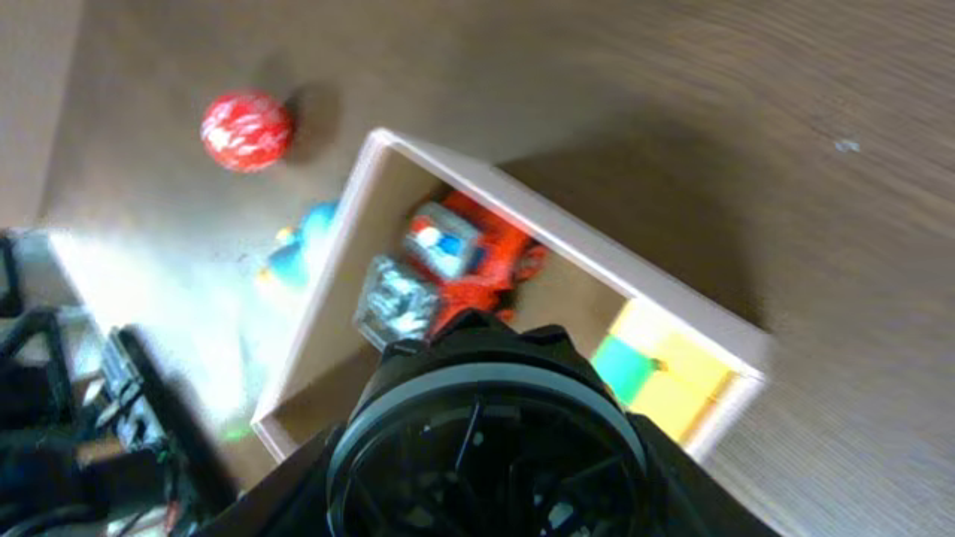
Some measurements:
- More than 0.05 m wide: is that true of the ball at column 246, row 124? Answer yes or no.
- Yes
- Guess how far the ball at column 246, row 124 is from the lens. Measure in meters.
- About 0.383 m
